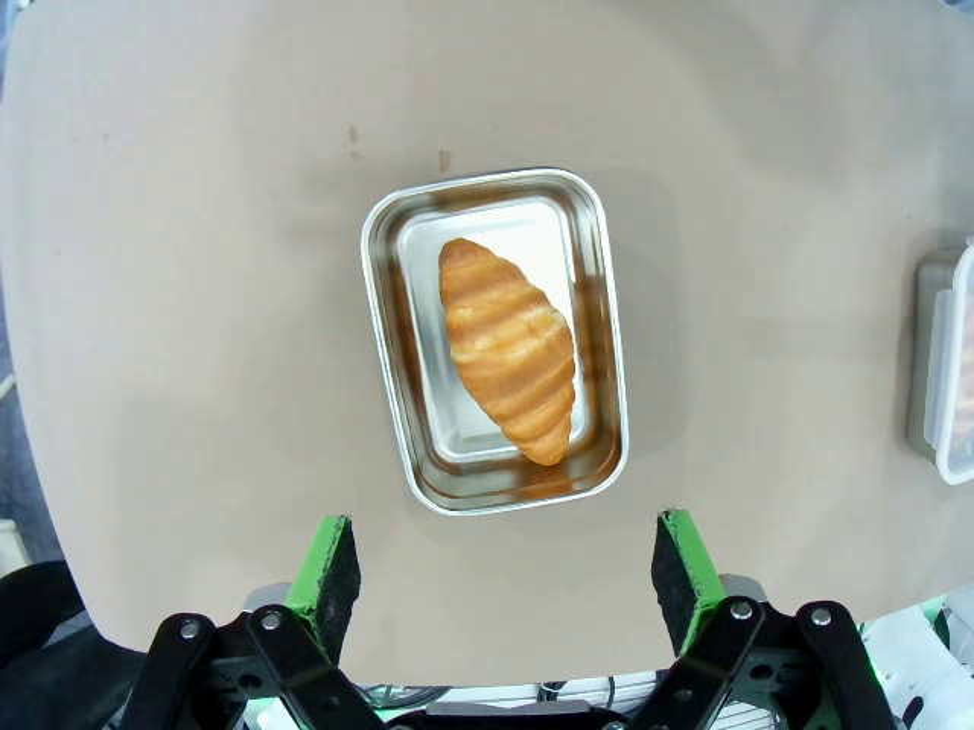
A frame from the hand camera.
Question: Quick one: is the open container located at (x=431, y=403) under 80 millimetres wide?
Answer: no

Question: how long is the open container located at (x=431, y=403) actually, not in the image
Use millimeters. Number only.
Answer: 196

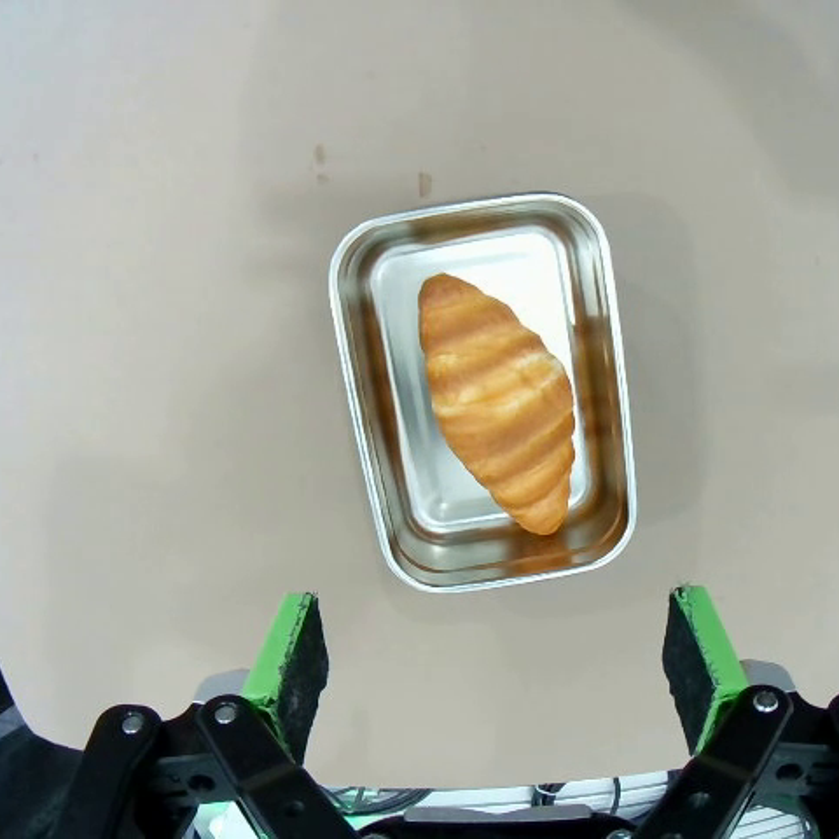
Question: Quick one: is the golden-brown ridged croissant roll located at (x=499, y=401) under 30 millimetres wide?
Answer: no

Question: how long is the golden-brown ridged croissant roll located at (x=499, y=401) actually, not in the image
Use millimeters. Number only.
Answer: 128

